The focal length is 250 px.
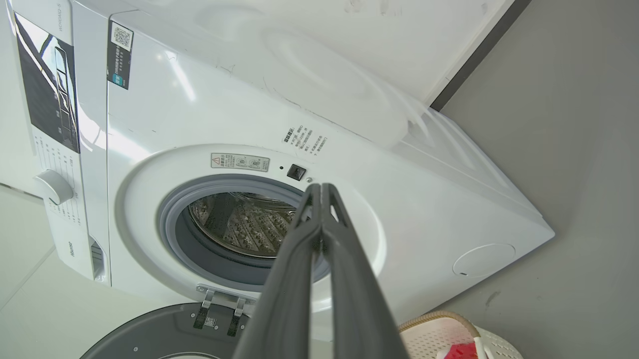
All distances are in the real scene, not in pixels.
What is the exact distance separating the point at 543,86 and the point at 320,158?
0.608 metres

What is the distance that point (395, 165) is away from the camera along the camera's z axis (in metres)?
0.324

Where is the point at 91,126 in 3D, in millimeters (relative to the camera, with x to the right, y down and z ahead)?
(-285, -63, 302)

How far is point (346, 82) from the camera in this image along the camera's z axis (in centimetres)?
47.9

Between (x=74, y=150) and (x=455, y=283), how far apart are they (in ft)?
2.289

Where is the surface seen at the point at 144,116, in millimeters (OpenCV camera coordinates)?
(-205, -72, 289)

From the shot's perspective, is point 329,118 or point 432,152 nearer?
point 329,118

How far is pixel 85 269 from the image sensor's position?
1.693ft

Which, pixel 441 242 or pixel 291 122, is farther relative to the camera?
pixel 441 242

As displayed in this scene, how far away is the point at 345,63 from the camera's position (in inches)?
24.82

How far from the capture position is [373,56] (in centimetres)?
78.2

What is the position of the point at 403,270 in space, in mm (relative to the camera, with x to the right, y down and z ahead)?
(166, 181, 474)

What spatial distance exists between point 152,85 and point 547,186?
685 mm

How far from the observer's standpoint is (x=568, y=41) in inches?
20.90

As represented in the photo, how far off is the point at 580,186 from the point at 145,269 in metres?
0.854

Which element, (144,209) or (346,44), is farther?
(346,44)

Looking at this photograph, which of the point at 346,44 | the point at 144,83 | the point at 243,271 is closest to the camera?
the point at 144,83

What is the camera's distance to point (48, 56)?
25.5 centimetres

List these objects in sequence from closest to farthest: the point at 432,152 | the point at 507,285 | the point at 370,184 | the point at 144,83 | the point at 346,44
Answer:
the point at 144,83 < the point at 370,184 < the point at 432,152 < the point at 507,285 < the point at 346,44

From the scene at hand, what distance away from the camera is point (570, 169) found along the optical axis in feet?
1.470

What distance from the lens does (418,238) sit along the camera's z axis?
416mm

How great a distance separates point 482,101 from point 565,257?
476 millimetres

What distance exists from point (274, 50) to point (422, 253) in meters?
0.433
